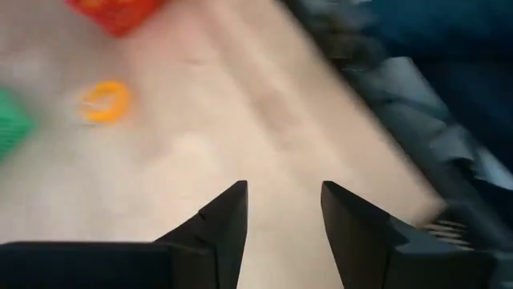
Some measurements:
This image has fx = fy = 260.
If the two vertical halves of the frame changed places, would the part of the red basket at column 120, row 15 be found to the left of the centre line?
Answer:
no
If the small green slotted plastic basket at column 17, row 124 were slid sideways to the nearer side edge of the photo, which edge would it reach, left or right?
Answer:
left
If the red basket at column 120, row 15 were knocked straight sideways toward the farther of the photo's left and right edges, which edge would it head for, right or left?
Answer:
right
